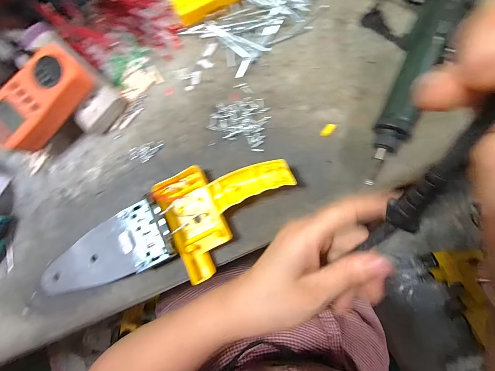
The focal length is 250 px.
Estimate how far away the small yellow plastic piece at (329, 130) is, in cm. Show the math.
Edge pixels: (333, 123), (322, 137)
Real span parallel to the image plane ≈ 2.2 cm
Span in pixels = √((333 - 322)² + (137 - 123)²) = 18 px
Distance = focal length · real span / span in pixels = 250 · 2.2 / 18 = 30.6 cm
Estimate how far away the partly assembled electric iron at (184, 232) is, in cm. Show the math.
Edge pixels: (42, 288), (296, 182)
Real span parallel to the image plane ≈ 32.7 cm
Span in pixels = √((296 - 42)² + (288 - 182)²) = 275 px
Distance = focal length · real span / span in pixels = 250 · 32.7 / 275 = 29.7 cm
